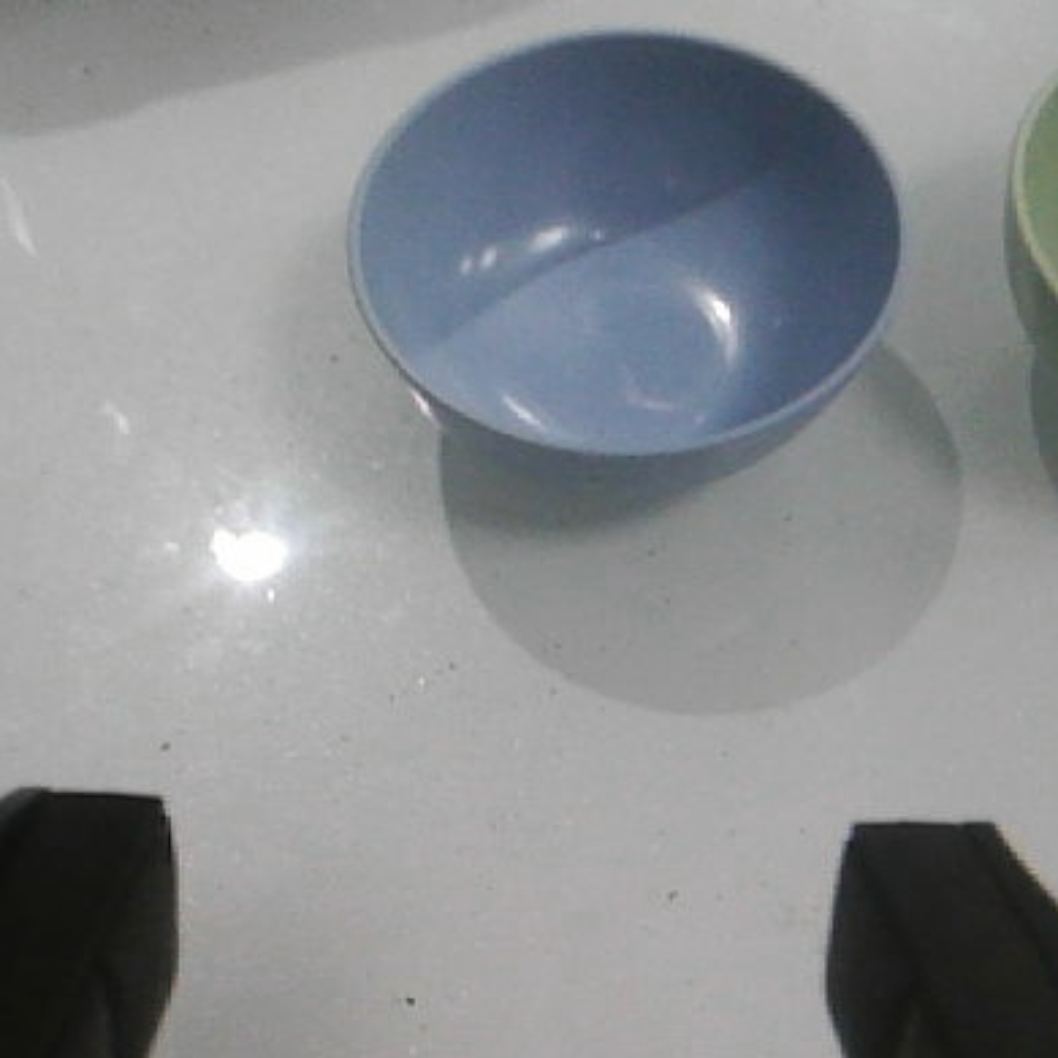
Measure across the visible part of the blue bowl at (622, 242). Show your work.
Actual size ≈ 13.1 cm
Edge pixels: (351, 244), (899, 244)
Size in the image = 899 - 351 = 548 px
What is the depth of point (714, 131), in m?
0.362
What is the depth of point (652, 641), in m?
0.331
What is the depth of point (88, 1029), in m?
0.087
